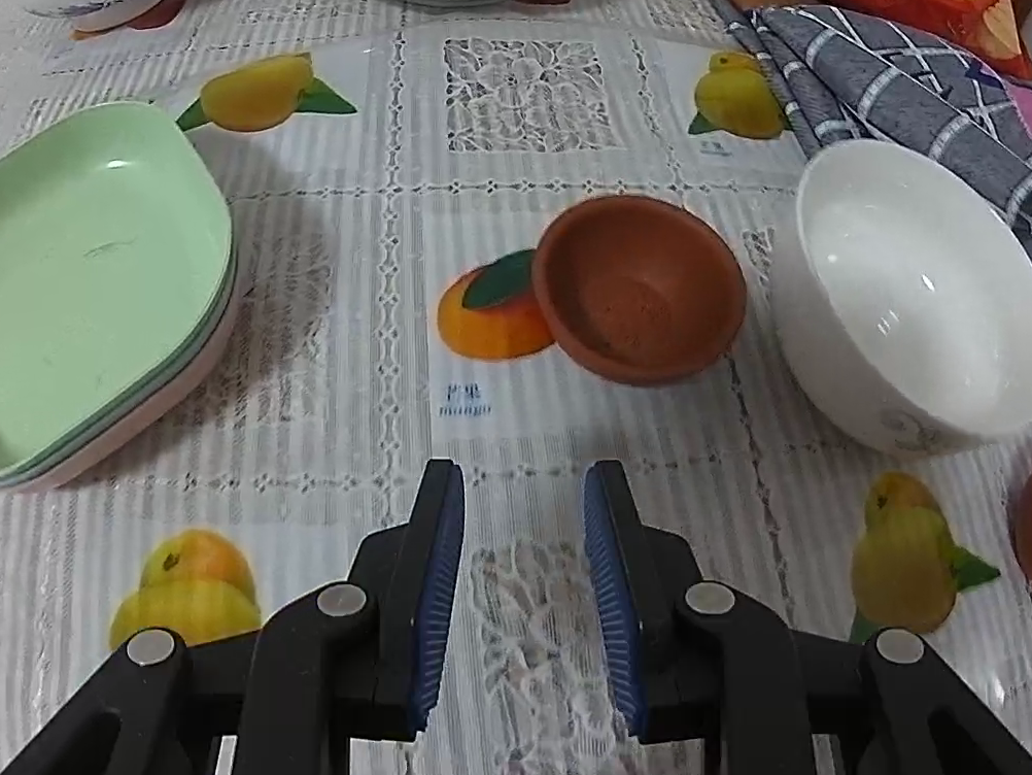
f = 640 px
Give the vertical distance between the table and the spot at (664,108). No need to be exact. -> about 0 inches
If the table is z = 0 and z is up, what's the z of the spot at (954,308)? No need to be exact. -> about 1 inch
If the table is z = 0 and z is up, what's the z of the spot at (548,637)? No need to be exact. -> about 0 inches
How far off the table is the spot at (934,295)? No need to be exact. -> about 1 inch
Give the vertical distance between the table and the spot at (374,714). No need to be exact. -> about 4 inches
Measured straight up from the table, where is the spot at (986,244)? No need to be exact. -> about 2 inches
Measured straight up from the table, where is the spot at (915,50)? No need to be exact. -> about 2 inches
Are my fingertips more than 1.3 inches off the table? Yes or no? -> yes
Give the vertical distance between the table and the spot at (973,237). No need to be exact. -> about 2 inches
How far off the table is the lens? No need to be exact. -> about 8 inches
